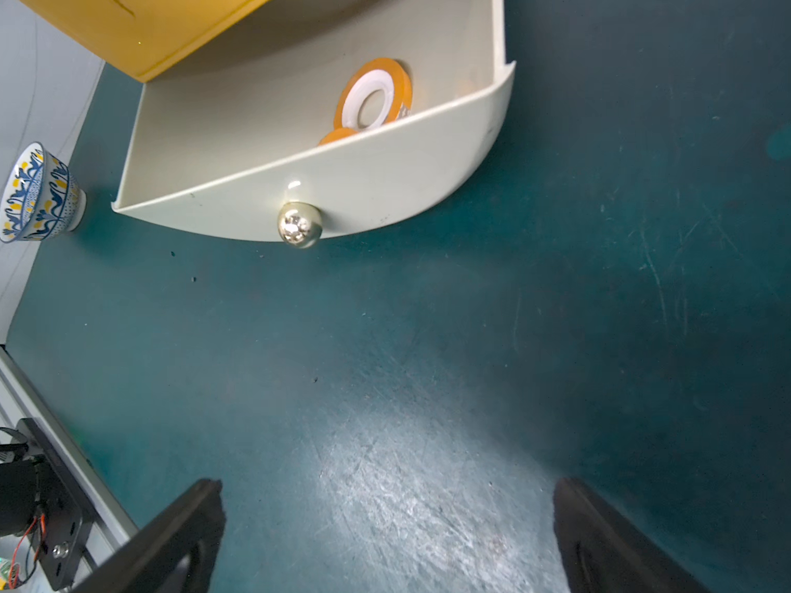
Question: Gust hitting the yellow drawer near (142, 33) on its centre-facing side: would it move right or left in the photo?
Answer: Left

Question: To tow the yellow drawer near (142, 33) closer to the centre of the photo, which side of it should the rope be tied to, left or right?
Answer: Right

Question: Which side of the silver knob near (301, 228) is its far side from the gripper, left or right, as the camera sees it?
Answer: Left

